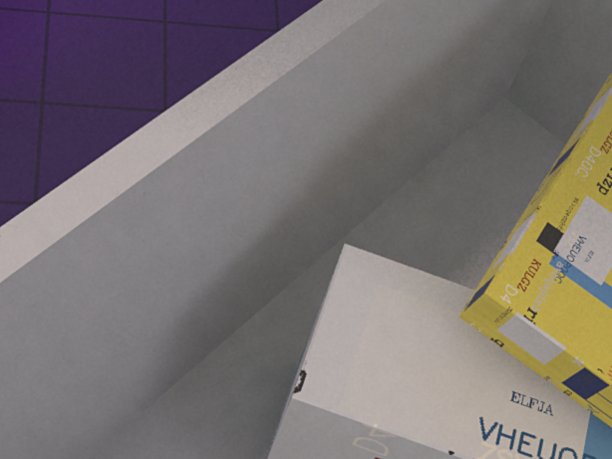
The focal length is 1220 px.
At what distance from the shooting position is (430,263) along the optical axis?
0.524 m

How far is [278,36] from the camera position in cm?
35.3

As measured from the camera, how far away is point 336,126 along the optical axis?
0.414m

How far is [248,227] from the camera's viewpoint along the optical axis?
413 millimetres

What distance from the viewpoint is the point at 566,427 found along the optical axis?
1.271 ft

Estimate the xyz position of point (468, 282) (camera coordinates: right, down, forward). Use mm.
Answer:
(70, 23, 522)

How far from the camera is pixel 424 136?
1.692 feet

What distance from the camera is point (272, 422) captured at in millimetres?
469

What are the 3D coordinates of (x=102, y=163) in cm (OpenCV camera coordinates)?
(-5.3, -1.7, 31.7)

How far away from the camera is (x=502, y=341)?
38.0cm

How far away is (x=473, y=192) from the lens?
1.804 ft

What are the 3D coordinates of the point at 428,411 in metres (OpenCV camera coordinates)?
(0.038, 0.057, 0.382)
